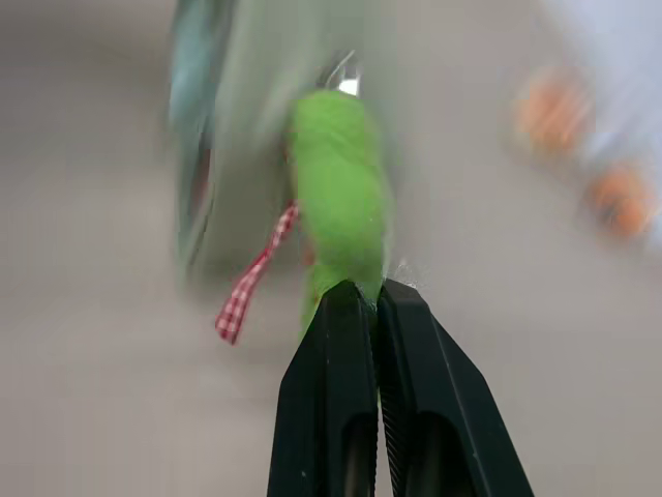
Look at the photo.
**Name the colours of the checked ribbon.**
Red and white

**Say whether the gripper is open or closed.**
Closed

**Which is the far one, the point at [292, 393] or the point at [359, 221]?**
the point at [359, 221]

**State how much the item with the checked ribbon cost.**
Can't tell from the photo

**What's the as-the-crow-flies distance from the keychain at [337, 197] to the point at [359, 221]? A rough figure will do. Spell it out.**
one centimetre

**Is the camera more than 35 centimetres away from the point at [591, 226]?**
yes

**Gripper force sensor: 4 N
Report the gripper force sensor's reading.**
The gripper force sensor reads 4 N.

